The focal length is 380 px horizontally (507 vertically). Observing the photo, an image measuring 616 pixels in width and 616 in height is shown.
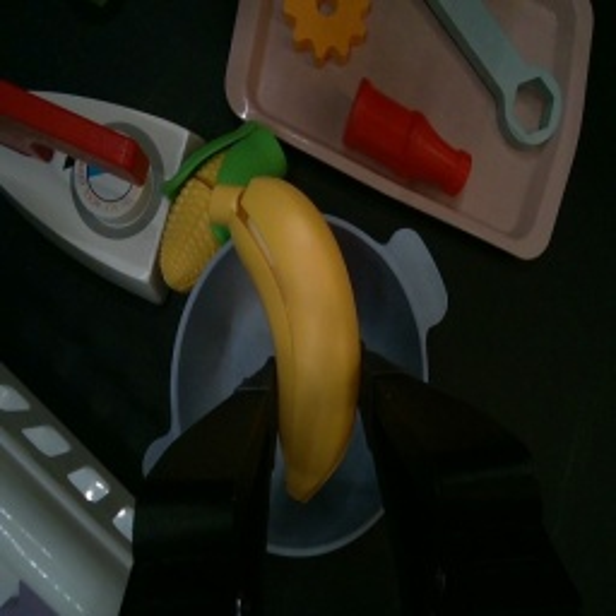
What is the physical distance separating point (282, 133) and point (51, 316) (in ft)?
0.53

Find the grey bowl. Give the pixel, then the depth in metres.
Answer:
[400, 311], 0.200 metres

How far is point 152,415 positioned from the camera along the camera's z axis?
22.4 centimetres

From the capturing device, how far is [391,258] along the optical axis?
0.19 m

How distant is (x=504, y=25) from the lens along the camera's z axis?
0.26 meters

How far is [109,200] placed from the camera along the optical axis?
0.646 ft

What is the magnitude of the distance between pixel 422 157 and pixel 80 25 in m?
0.23

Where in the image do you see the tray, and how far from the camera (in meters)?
(516, 205), 0.259 meters

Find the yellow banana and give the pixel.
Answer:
(304,311)

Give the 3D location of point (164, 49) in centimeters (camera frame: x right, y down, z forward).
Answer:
(-9.3, -12.7, 24.1)

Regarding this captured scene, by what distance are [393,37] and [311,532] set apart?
0.24 meters

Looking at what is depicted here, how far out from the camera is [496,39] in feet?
0.82

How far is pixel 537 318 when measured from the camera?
0.26m

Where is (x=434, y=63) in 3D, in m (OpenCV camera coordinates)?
(0.086, -0.127, 0.256)

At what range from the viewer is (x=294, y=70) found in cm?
24.6

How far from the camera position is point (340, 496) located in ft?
0.65

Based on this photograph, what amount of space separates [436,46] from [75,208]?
0.24 metres
